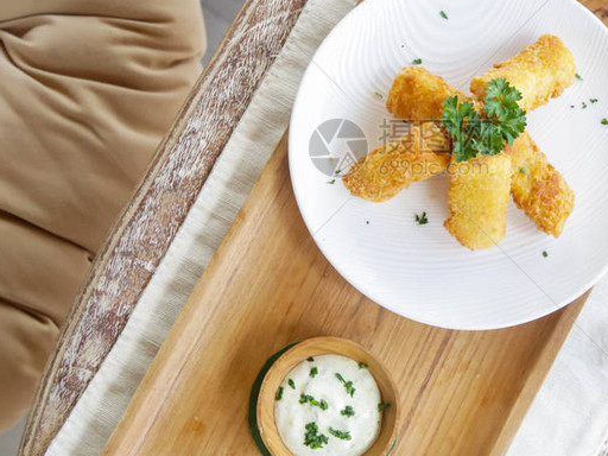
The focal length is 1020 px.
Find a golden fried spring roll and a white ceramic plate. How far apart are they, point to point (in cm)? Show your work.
Golden fried spring roll: pixel (399, 164), depth ≈ 60.4 cm
White ceramic plate: pixel (559, 128), depth ≈ 64.6 cm
Difference across the image ≈ 10.4 cm
Depth difference = 64.6 - 60.4 = 4.2 cm
Distance = sqrt(difference across the image^2 + depth difference^2) = sqrt(10.4^2 + 4.2^2) = 11.2 cm
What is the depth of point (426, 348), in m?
0.641
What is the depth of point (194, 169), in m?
0.659
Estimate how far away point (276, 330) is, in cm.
63.8
